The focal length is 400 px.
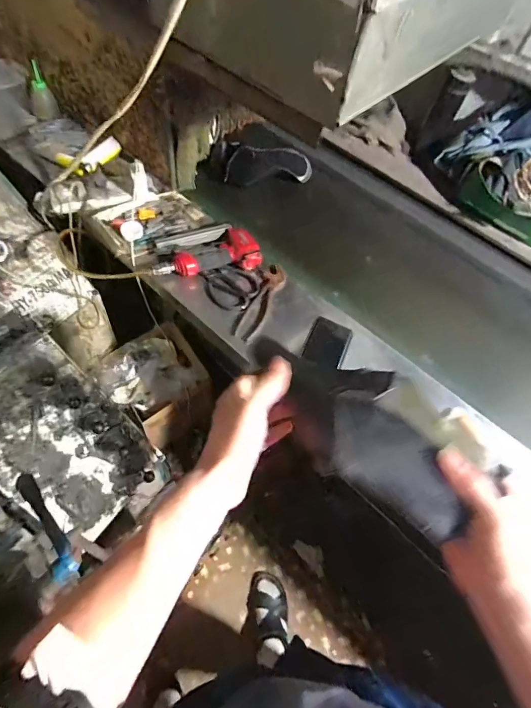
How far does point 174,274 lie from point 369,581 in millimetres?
1175

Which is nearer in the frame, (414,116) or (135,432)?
(135,432)

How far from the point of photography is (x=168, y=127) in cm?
80.0

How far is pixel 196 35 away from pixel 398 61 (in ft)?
1.044

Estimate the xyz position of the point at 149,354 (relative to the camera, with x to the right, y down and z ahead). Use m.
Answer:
(-0.345, -0.004, 1.165)

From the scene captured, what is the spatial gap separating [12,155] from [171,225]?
0.502m

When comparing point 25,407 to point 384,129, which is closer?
point 25,407

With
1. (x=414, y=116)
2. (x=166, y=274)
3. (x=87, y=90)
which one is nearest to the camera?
(x=166, y=274)

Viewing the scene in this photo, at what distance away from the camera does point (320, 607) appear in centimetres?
133.4

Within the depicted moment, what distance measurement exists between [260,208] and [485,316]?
62.3 cm

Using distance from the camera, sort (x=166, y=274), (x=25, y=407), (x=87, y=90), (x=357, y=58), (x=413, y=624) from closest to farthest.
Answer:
(x=357, y=58) → (x=25, y=407) → (x=166, y=274) → (x=87, y=90) → (x=413, y=624)

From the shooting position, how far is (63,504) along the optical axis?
2.428 ft

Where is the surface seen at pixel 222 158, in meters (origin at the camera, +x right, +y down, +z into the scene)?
(-0.115, -0.519, 1.006)

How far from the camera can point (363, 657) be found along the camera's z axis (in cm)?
125.8

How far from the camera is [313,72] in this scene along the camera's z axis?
1.689ft

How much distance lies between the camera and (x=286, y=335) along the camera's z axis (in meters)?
0.788

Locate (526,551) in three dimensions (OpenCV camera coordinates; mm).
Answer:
(416, 313, 696)

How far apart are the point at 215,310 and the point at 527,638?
62.6 cm

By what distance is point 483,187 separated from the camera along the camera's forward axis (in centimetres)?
99.9

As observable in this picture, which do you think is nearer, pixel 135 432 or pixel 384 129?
pixel 135 432

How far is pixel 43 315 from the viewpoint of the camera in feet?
3.045

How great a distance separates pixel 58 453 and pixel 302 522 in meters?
0.925
